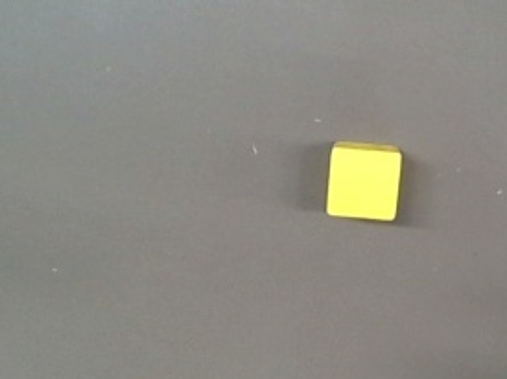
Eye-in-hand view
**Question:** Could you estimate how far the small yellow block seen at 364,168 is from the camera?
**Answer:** 20.1 in

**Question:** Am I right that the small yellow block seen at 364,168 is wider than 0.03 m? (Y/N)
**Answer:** Y

